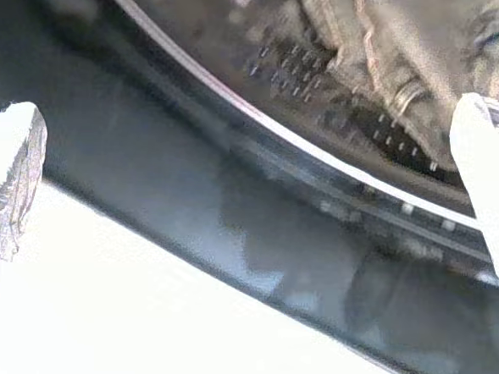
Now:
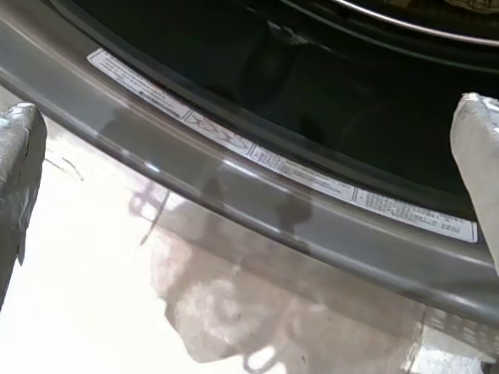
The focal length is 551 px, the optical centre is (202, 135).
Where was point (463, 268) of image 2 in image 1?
out of view
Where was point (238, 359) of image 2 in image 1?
out of view
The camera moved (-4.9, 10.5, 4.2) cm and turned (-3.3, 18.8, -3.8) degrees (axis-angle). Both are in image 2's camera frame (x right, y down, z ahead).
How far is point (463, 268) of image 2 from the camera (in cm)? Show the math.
Same point in image 1: out of view, so can't triangulate
Depth by eye ≈ 29.1 cm
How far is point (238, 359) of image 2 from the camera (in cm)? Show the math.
Same point in image 1: out of view, so can't triangulate
Depth by eye ≈ 60.9 cm
